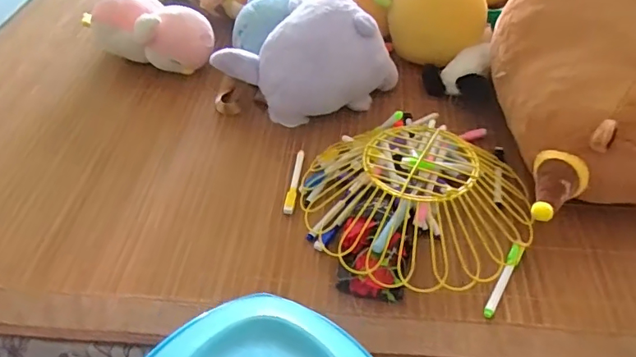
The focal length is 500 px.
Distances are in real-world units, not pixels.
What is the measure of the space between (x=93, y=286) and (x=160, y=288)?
88 mm

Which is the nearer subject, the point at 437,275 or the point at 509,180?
the point at 437,275

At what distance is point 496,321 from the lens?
0.531 m

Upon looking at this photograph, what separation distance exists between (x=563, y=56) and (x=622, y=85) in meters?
0.079

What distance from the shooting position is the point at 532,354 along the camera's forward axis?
50.5cm

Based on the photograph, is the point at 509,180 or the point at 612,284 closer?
the point at 612,284

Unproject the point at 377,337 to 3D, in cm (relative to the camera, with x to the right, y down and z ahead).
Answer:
(6.3, 16.9, 52.6)

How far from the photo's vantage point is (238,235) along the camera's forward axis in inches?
24.44

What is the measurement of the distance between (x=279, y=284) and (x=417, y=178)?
21.2 cm

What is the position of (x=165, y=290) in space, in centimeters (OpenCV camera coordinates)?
(-17.5, 12.9, 57.0)

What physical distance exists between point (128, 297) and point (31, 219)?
0.202 metres

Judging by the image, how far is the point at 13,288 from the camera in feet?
1.932

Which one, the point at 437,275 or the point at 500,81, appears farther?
the point at 500,81

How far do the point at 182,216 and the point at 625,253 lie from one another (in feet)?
1.799

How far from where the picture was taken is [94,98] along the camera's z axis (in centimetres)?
82.5

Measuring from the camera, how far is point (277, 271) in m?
0.583

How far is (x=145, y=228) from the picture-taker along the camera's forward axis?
630 mm

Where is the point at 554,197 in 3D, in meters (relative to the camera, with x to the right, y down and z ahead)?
(0.264, 0.021, 0.553)

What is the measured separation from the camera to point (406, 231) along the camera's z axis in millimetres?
556

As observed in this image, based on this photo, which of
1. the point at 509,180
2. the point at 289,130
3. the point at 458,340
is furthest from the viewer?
the point at 289,130

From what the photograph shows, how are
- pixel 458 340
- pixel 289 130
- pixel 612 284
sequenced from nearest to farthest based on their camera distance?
pixel 458 340, pixel 612 284, pixel 289 130

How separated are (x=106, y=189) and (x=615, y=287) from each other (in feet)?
2.148

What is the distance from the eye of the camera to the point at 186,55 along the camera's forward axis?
832mm
